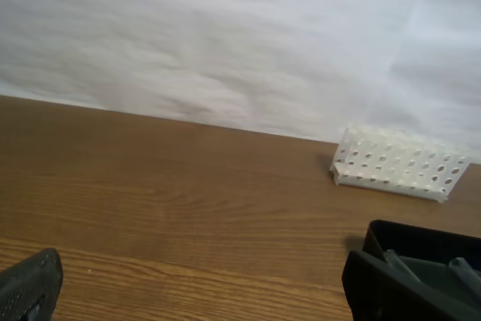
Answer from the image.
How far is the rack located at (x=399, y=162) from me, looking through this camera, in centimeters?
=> About 44.6 centimeters
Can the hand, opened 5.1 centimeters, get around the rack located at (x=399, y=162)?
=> No
